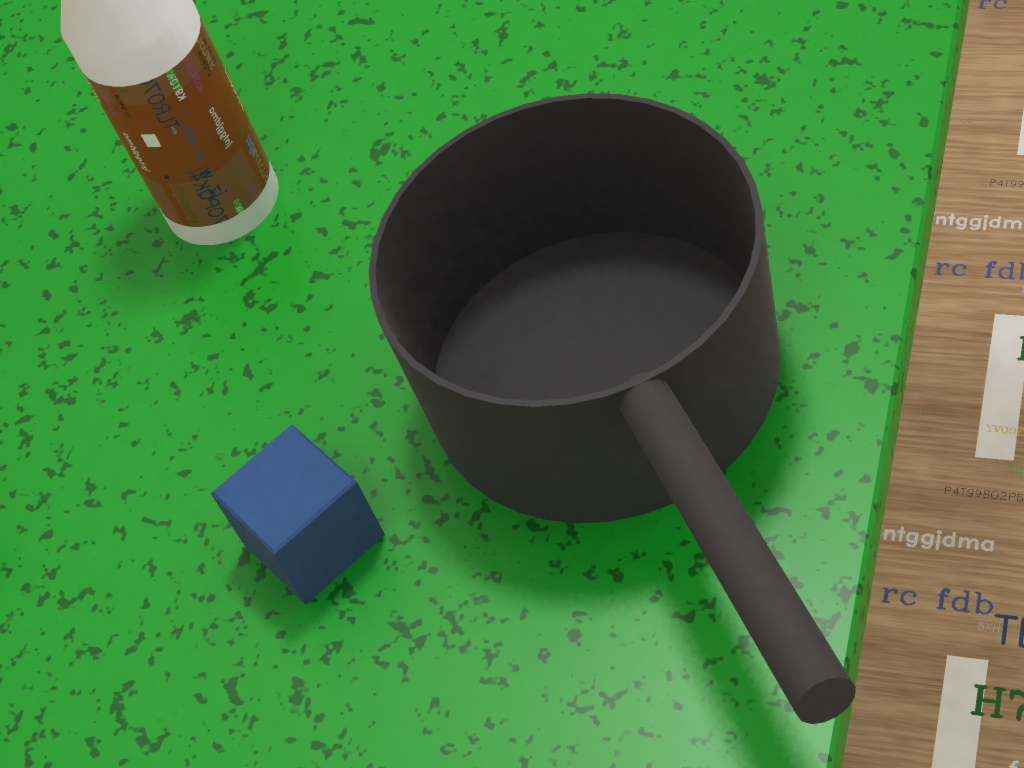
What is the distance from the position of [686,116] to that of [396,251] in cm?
14.1

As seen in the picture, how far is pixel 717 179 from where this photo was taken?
83.2 centimetres

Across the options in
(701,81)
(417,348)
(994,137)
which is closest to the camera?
(417,348)

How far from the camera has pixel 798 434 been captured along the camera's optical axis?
0.824 metres

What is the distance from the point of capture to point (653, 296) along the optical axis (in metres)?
0.881

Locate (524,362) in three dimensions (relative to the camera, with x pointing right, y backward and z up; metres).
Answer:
(0.006, -0.875, 0.010)

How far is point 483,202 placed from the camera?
874 millimetres

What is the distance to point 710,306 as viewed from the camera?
2.855 ft

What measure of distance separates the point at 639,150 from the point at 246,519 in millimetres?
244

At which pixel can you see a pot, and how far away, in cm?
[592,301], 88.7 cm

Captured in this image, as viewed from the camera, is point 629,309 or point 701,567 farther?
point 629,309

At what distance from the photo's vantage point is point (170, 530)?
0.869 metres

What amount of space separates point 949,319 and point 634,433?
0.969 meters

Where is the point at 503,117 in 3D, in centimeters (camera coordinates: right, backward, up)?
(-0.4, -84.3, 12.0)

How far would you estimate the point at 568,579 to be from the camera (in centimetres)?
80.7

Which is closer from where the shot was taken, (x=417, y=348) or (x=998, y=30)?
(x=417, y=348)

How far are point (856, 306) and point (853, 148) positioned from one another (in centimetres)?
9.7

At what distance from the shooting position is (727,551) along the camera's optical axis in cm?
66.9
